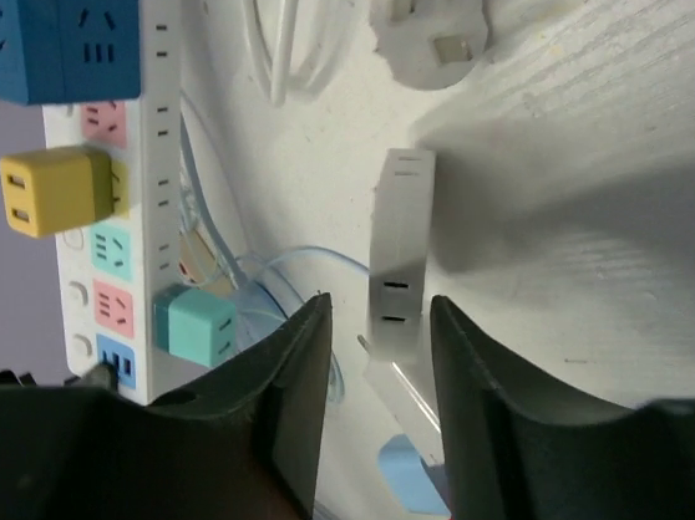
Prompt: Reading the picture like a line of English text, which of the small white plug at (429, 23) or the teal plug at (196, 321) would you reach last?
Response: the small white plug

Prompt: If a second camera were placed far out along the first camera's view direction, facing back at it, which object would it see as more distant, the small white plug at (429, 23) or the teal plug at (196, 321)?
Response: the small white plug

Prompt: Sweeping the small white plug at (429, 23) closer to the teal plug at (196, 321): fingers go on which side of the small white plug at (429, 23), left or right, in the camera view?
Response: right

